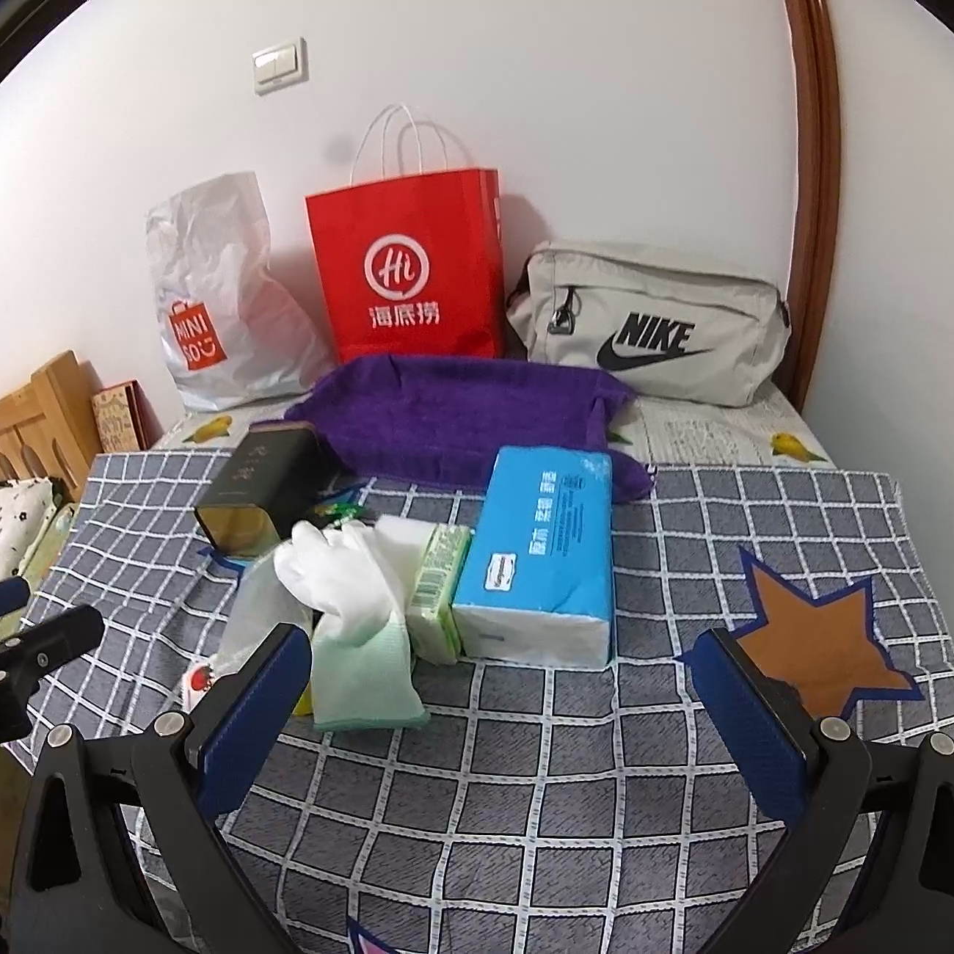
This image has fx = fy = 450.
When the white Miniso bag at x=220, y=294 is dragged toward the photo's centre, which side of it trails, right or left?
left
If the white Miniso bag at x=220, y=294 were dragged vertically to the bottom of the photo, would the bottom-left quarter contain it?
yes
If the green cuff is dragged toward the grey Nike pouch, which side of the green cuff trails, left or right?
left
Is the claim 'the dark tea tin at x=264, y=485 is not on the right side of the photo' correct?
yes
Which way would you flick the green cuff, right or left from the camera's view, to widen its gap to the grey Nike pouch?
left
